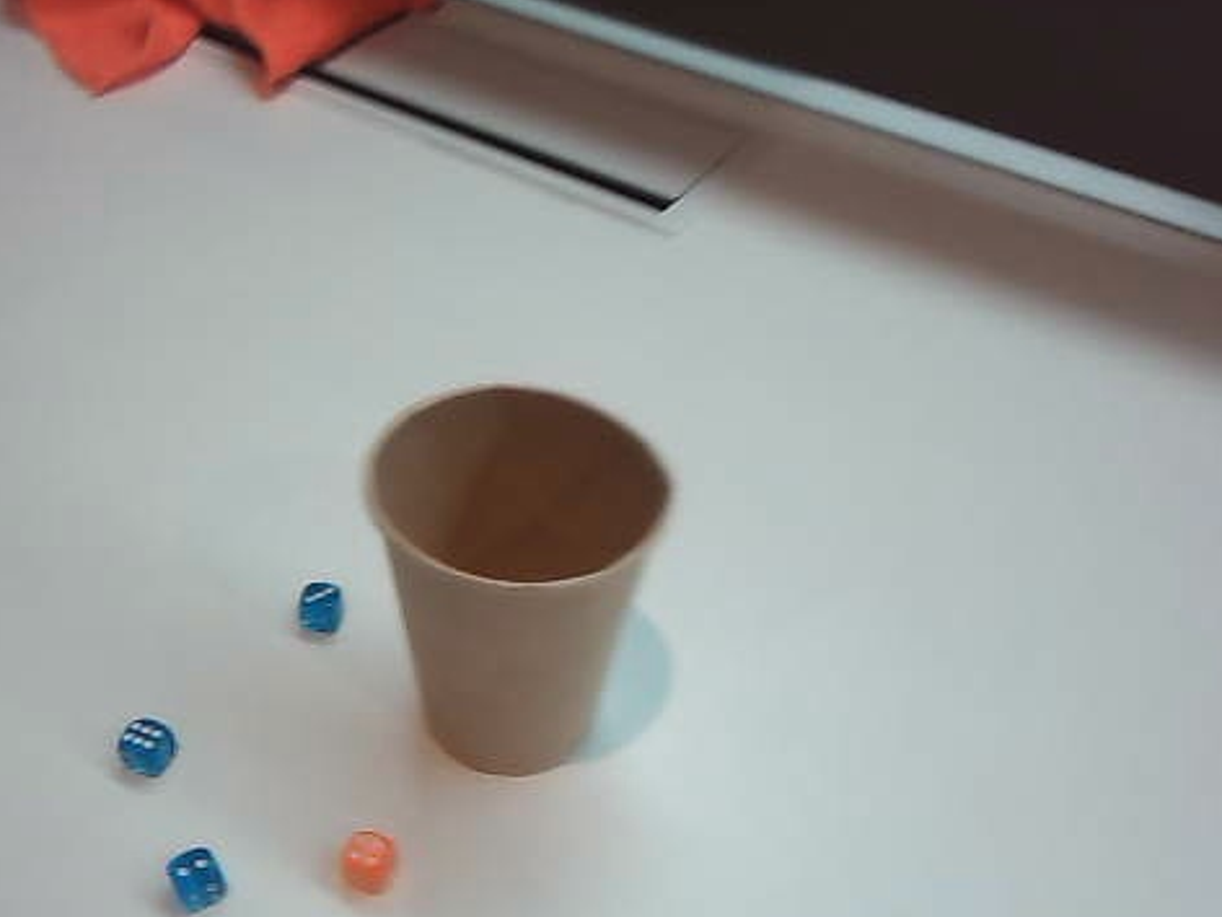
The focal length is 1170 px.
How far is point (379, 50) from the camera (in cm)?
64.5
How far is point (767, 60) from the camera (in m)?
0.60
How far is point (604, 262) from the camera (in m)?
0.52
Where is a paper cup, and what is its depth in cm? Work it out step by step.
Pixel: (513, 503)
Edge pixels: (432, 729), (550, 391)
Apparent span = √((550 − 432)² + (729 − 391)²) = 358 px
Physical span ≈ 10.0 cm
Depth = focal length × physical span / apparent span = 1170 × 10.0 / 358 = 32.7 cm
